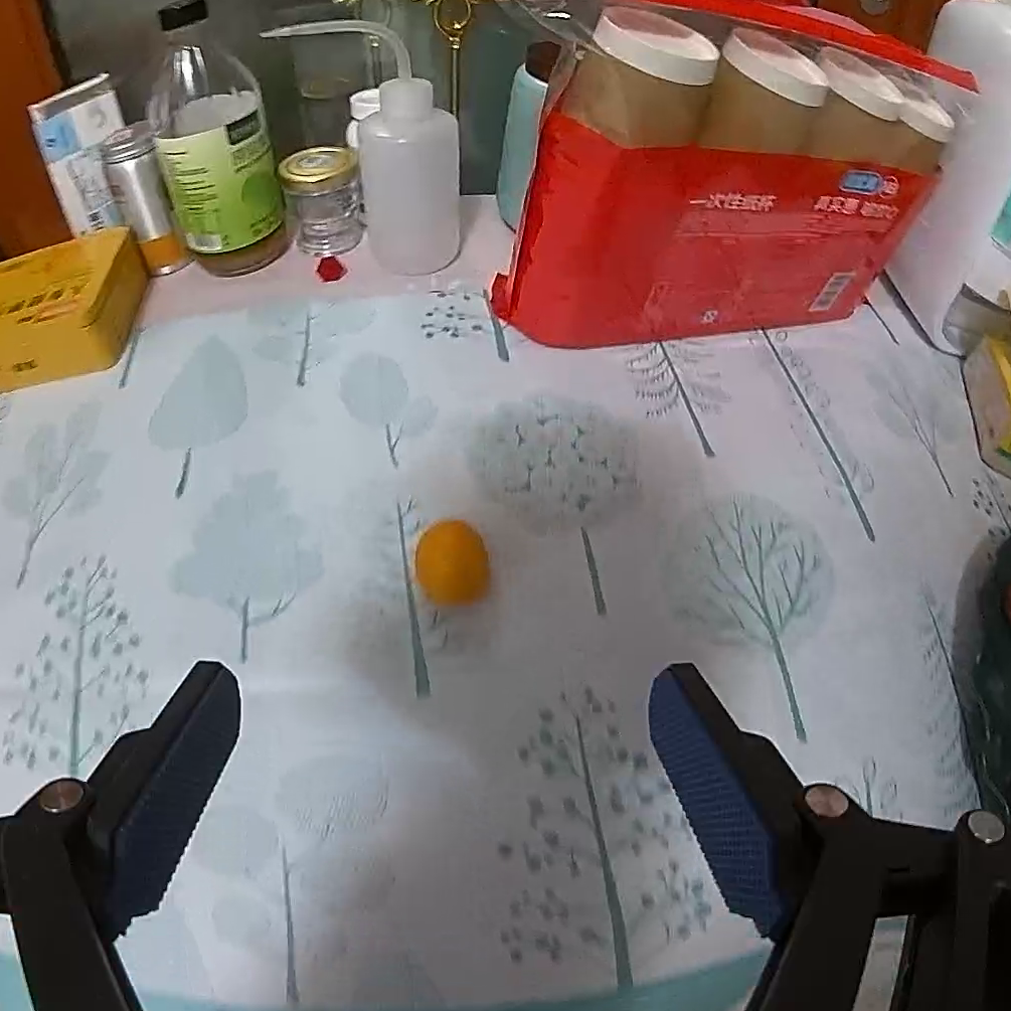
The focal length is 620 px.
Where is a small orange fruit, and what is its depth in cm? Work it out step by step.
Pixel: (451, 561)
Endpoints: (451, 518), (451, 607)
Size in the image = 607 - 518 = 89 px
Physical size: about 3.7 cm
Depth = focal length * physical size / size in the image = 620 * 3.7 / 89 = 25.8 cm
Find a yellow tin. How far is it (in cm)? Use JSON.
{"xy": [27, 334], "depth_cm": 32.2}
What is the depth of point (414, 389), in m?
0.337
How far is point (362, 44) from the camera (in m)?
0.386
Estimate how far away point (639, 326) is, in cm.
33.6
